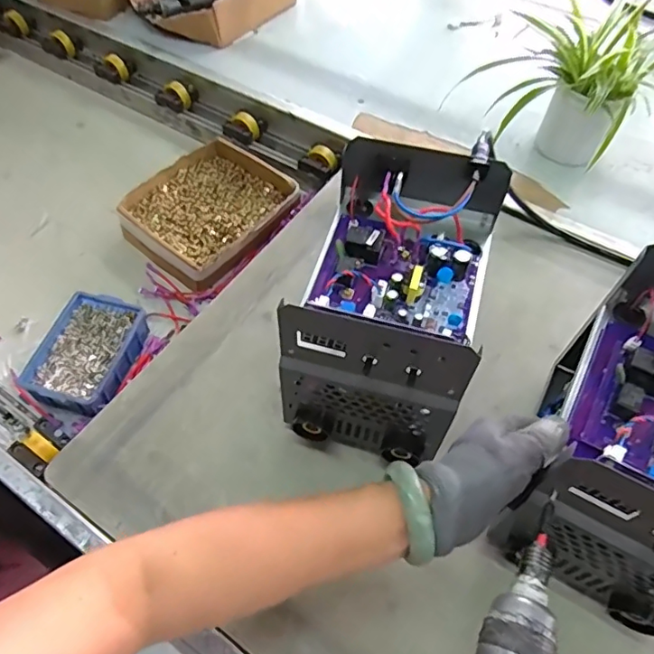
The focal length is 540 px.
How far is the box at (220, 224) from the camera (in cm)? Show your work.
Opposite edges: (147, 257), (265, 162)
Physical size ≈ 22.3 cm
Size in pixels = sqrt((265 - 147)^2 + (257 - 162)^2) = 151 px
Distance from the camera = focal length * physical size / size in pixels = 540 * 22.3 / 151 = 79.7 cm
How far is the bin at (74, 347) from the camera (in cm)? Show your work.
Opposite edges: (120, 300), (53, 406)
Physical size ≈ 15.5 cm
Size in pixels = sqrt((120 - 53)^2 + (406 - 300)^2) = 125 px
Distance from the camera = focal length * physical size / size in pixels = 540 * 15.5 / 125 = 67.0 cm
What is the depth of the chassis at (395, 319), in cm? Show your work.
Opposite edges: (410, 146), (359, 449)
Physical size ≈ 29.0 cm
Size in pixels = sqrt((410 - 359)^2 + (449 - 146)^2) = 307 px
Distance from the camera = focal length * physical size / size in pixels = 540 * 29.0 / 307 = 51.0 cm
